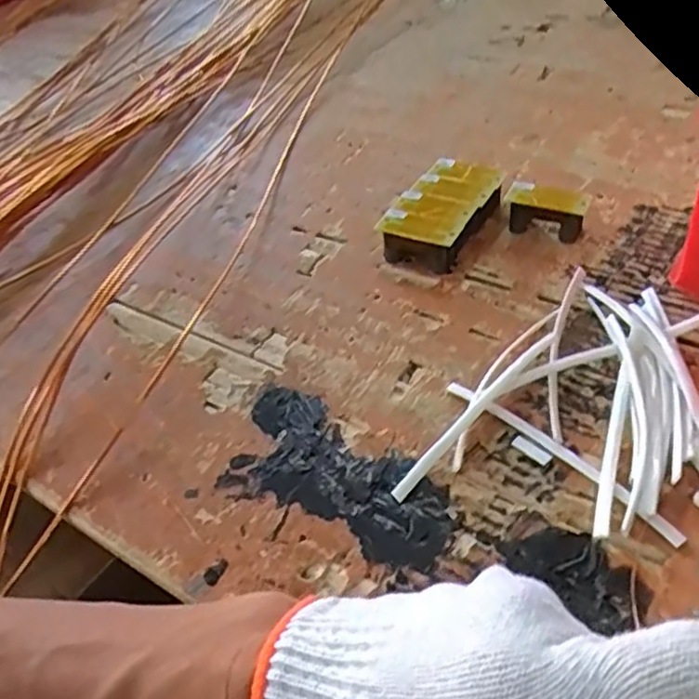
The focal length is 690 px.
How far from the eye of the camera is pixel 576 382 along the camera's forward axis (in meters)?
0.492

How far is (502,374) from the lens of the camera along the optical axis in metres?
0.481

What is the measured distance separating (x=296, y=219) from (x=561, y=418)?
0.347 metres

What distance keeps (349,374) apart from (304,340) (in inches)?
2.24

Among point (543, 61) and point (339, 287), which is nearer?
point (339, 287)

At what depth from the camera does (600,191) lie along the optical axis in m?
0.679

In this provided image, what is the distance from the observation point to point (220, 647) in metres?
0.225

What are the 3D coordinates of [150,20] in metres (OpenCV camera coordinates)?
(-0.348, -0.574, 1.199)

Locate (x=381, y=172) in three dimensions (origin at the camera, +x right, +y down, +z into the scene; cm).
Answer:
(3.5, -19.3, 74.8)

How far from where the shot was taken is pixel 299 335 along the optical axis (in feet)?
1.838

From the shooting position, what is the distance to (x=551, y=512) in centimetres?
41.5

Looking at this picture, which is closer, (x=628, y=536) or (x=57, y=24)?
(x=628, y=536)

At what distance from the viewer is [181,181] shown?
0.769m

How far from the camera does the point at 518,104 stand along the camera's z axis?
836mm

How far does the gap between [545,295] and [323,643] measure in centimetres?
41.5

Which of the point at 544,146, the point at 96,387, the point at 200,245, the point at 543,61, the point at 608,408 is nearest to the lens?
the point at 608,408

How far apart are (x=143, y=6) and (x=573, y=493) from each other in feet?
3.958

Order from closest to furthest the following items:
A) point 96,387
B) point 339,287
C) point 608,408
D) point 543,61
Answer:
point 608,408 < point 96,387 < point 339,287 < point 543,61

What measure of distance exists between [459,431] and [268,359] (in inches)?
6.82

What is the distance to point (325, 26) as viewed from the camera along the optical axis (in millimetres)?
1061

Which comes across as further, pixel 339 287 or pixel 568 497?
pixel 339 287

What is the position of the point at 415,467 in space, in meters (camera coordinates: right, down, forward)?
(0.043, 0.076, 0.441)

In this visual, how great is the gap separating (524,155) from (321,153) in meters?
0.228
